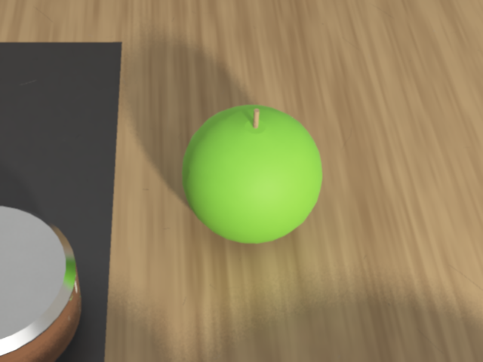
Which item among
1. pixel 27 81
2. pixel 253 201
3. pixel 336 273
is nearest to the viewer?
pixel 253 201

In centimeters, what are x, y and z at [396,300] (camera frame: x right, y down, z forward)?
(7.5, 5.8, 41.9)

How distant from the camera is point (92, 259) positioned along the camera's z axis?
42.8 centimetres

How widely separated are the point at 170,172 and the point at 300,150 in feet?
0.307

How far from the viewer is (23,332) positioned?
0.357 meters

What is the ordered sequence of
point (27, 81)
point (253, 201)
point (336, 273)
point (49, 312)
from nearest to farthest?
point (49, 312), point (253, 201), point (336, 273), point (27, 81)

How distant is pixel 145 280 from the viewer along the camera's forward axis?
1.381 feet

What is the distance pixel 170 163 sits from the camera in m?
0.476

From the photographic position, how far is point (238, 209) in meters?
0.400

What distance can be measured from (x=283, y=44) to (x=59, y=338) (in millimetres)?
258

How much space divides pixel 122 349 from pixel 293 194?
0.345ft

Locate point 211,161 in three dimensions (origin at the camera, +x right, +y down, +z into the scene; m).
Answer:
(-0.014, -0.009, 0.401)

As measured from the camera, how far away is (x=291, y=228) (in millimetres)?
418

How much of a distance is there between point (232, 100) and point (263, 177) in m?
0.128

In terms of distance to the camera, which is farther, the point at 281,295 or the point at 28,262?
the point at 281,295

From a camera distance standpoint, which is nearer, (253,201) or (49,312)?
(49,312)

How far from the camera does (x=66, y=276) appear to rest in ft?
1.240

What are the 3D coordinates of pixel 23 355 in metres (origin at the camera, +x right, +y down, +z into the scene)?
(-0.091, 0.073, 0.361)

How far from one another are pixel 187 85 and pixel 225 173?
0.451 feet

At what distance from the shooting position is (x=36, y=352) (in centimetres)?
36.6

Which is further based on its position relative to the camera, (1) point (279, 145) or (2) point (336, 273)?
(2) point (336, 273)

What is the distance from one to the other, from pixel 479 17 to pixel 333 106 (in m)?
0.142

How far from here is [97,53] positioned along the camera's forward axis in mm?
538
